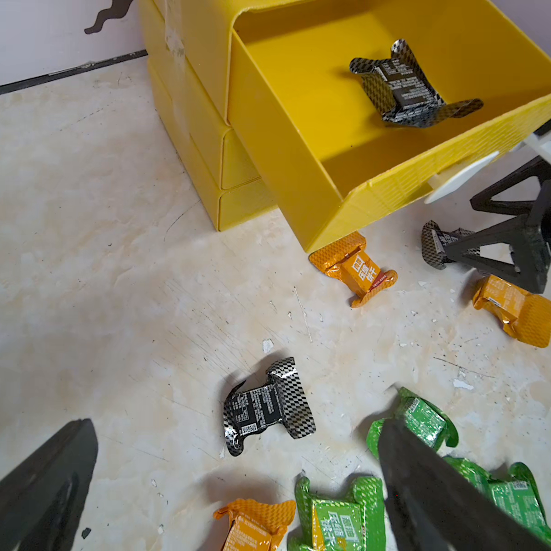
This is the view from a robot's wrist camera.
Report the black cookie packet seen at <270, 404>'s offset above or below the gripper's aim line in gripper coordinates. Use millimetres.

down: 146 millimetres

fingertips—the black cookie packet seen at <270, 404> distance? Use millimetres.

201 millimetres

